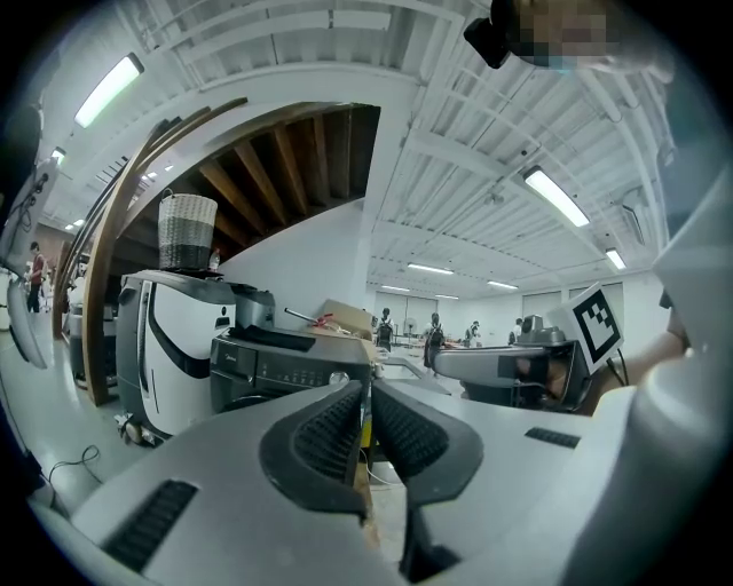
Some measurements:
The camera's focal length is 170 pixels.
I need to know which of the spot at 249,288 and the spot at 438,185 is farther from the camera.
The spot at 438,185.
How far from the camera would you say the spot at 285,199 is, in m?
About 1.64 metres.
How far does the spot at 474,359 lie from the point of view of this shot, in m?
About 0.13 metres.
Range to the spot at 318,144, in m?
About 1.10 metres.
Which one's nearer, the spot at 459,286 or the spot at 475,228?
The spot at 475,228.
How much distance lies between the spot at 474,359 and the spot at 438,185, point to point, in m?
About 2.35 metres.
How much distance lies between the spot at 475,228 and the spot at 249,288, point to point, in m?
About 3.36 metres.
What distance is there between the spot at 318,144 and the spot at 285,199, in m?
About 0.75 metres.
